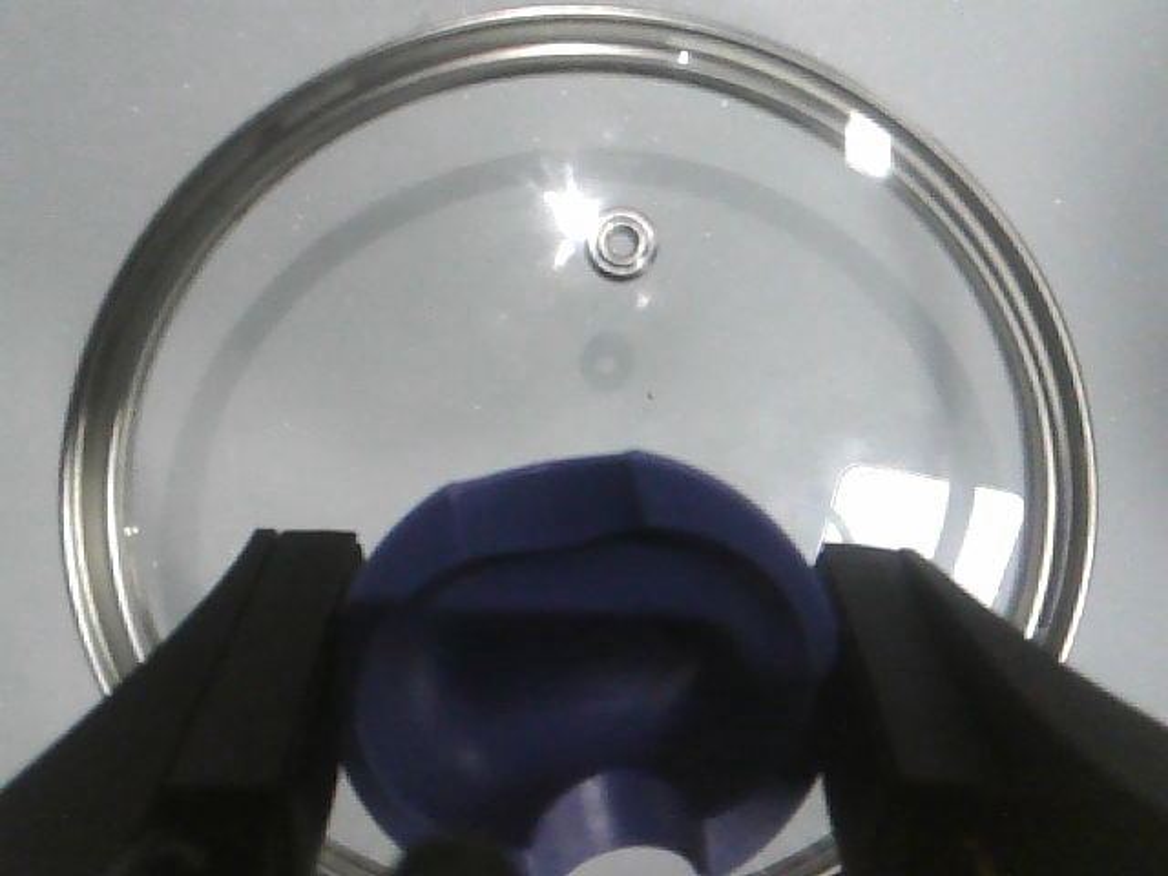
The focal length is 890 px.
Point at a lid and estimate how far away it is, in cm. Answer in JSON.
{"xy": [586, 232], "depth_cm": 15.8}
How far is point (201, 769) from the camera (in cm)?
7.3
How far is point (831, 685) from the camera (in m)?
0.10
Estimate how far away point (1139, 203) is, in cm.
15.6
